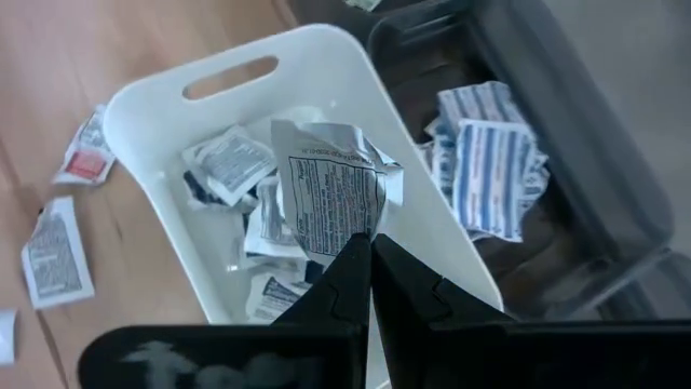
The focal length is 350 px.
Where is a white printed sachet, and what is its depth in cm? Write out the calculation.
Location: (54, 259)
Opposite edges: (43, 212), (64, 303)
Apparent size = sqrt((64 - 43)**2 + (303 - 212)**2) = 93 px
Physical size ~ 5.7 cm
Depth = focal length * physical size / apparent size = 350 * 5.7 / 93 = 21.5 cm
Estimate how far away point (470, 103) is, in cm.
26.9
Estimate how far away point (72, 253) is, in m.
0.213
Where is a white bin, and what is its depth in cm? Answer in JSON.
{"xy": [322, 84], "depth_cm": 24.0}
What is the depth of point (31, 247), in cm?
20.9
